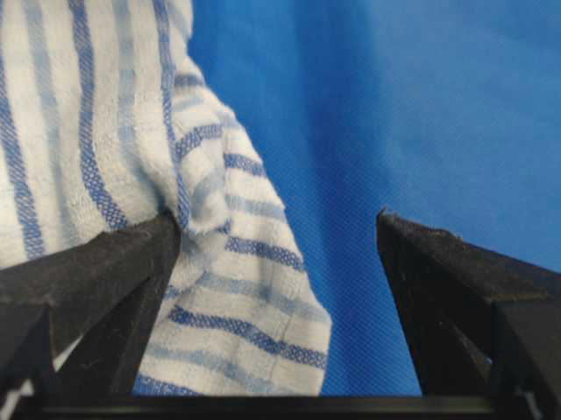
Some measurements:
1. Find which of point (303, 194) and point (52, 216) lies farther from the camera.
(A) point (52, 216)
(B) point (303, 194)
(B) point (303, 194)
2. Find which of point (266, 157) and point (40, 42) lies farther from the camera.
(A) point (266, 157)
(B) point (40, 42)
(A) point (266, 157)
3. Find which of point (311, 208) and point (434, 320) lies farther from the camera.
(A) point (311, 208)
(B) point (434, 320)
(A) point (311, 208)
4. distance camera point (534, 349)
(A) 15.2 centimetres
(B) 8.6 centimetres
(B) 8.6 centimetres
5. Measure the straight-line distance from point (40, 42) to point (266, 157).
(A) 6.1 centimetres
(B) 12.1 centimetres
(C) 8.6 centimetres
(C) 8.6 centimetres
